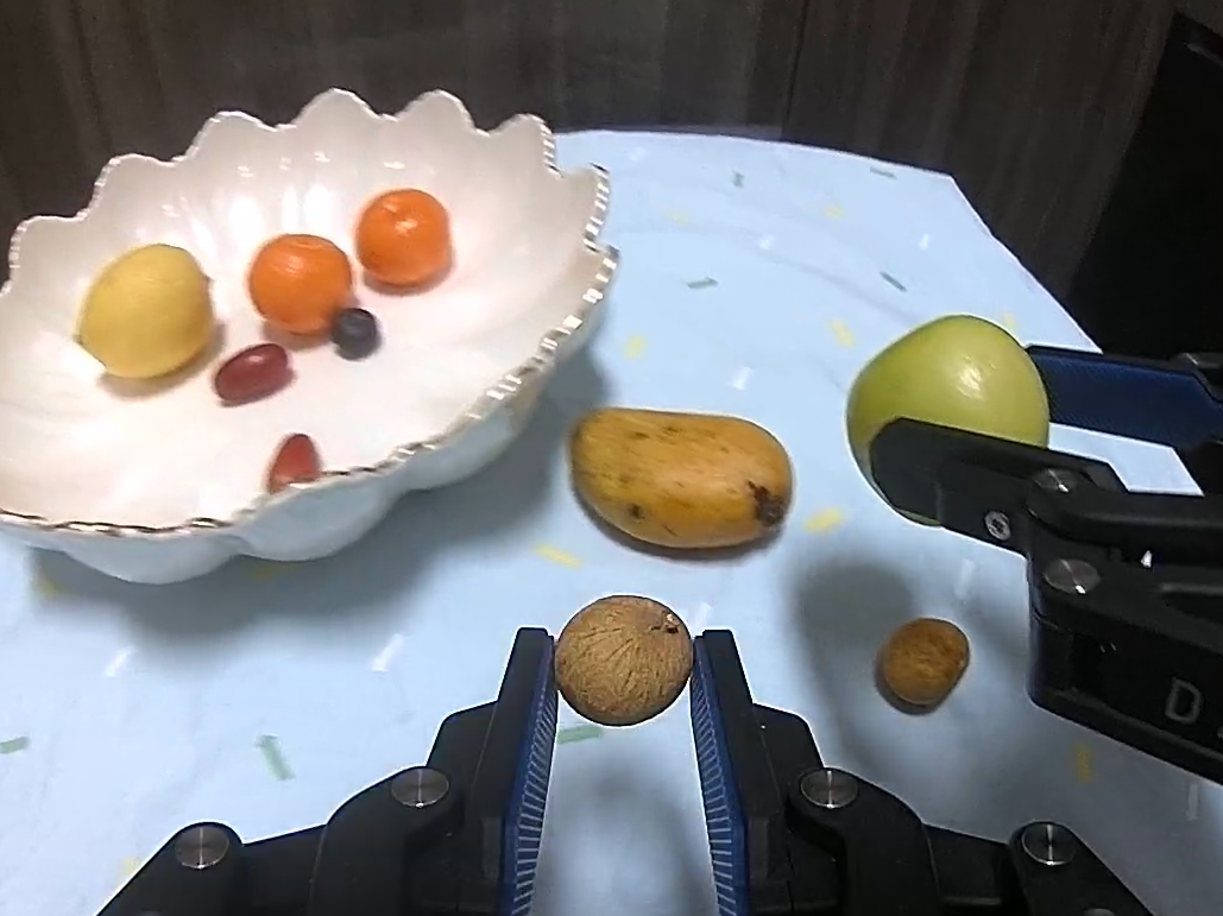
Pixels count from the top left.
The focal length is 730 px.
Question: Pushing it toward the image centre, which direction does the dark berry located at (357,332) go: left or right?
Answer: right

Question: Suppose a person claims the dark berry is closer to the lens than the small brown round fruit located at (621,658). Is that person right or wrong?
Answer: wrong

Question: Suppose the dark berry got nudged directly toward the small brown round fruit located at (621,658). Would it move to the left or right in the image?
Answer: right

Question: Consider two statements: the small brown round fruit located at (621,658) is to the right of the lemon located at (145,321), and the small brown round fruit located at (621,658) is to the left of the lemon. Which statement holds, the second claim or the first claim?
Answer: the first claim

